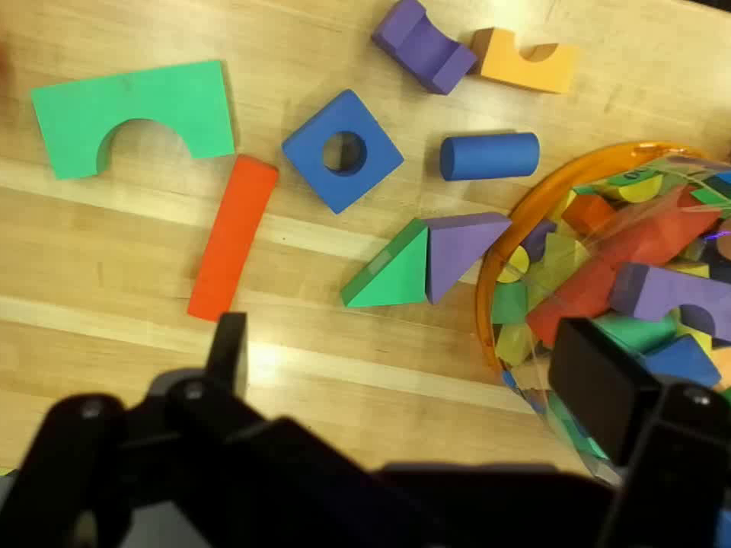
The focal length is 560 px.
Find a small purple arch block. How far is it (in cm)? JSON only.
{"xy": [424, 48], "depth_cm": 45.9}
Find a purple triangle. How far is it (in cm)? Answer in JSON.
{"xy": [463, 246], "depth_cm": 50.1}
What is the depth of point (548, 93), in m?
0.497
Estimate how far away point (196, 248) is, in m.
0.528
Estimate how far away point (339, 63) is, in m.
0.480
